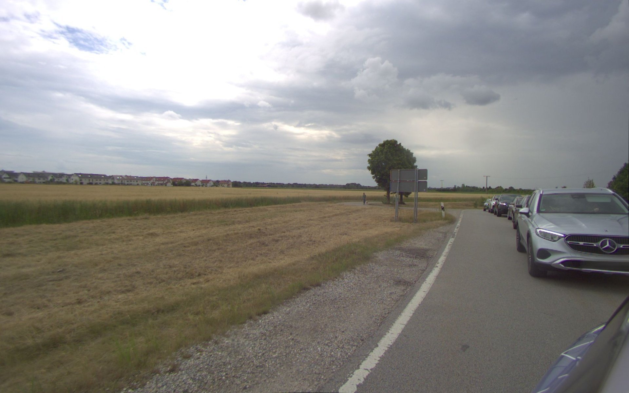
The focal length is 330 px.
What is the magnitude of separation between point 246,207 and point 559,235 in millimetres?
21631

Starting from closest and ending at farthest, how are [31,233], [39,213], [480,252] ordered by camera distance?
[480,252] → [31,233] → [39,213]

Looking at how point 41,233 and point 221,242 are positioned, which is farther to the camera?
point 41,233

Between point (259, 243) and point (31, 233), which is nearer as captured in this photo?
point (259, 243)

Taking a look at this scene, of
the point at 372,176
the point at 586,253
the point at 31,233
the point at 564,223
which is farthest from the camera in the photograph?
the point at 372,176

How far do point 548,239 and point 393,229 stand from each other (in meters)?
8.10

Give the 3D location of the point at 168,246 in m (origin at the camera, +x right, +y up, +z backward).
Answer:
(-3.91, -1.42, -8.97)

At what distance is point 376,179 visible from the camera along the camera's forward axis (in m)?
43.6

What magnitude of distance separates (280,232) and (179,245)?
4092 millimetres

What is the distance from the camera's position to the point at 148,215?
1664 cm

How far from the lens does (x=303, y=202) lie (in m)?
36.0

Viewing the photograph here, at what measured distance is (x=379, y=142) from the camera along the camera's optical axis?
43.8m

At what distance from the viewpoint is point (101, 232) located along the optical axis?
36.9 ft

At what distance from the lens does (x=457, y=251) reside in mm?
8401

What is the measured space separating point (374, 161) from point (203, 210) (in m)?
25.6

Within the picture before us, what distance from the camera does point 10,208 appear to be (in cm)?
1352

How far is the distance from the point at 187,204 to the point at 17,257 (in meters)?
15.1

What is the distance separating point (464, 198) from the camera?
6800 cm

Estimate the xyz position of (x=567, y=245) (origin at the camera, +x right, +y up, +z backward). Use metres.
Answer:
(4.18, -0.82, -5.28)

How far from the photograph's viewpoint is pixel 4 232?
1032 cm

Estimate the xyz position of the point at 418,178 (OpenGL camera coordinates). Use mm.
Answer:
(6063, 765, -18168)

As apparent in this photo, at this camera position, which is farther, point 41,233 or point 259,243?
point 41,233

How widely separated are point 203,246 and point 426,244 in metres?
6.44
